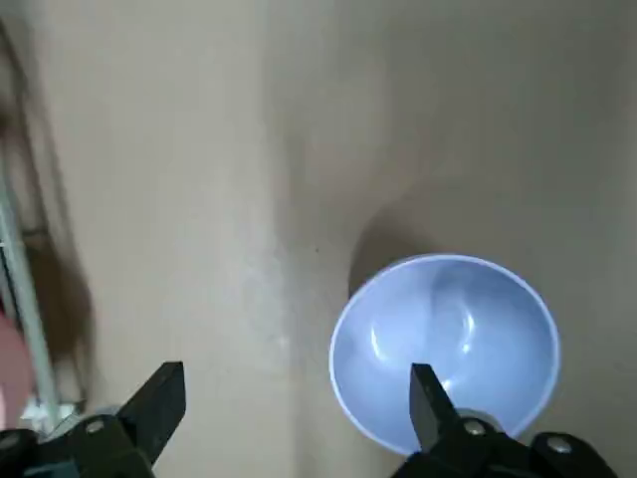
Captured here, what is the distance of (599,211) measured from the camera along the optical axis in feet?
0.859

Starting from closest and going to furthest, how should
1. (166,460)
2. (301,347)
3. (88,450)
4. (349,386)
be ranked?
(88,450), (349,386), (301,347), (166,460)

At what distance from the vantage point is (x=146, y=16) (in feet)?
0.830

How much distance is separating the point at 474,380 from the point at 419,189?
0.140m

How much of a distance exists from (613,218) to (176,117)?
0.309 metres

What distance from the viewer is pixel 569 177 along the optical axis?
25.8 cm

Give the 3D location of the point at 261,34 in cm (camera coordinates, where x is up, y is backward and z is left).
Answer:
(13.7, -25.1, 3.8)

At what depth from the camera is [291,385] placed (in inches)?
12.22

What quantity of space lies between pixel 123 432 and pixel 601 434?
13.98 inches

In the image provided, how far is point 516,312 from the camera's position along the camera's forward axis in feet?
0.798

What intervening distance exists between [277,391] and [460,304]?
0.160 meters

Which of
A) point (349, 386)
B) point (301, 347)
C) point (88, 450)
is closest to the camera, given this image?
point (88, 450)

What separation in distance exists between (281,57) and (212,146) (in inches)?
2.99

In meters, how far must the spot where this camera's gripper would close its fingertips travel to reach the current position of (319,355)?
0.150

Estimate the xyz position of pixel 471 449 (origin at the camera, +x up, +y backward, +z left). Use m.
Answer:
(-0.047, -0.087, -0.034)

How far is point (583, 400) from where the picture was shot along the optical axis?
0.971 feet

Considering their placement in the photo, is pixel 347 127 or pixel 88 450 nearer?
pixel 88 450

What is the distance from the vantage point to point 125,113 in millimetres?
269

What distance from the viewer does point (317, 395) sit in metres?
0.311

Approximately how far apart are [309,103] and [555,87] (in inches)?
6.27

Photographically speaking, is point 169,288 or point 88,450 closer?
point 88,450

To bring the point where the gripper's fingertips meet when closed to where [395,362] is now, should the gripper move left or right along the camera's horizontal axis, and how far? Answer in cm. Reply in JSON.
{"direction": "right", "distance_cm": 6.2}

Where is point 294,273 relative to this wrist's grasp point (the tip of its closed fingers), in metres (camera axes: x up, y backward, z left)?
(0.029, -0.131, 0.011)

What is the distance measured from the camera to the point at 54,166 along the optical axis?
28.2cm

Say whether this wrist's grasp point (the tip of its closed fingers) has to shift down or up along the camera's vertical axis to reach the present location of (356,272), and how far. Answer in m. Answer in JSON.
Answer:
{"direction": "up", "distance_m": 0.030}

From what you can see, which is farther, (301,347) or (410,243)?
(301,347)

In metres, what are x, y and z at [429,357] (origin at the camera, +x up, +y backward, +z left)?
(-0.080, -0.275, -0.078)
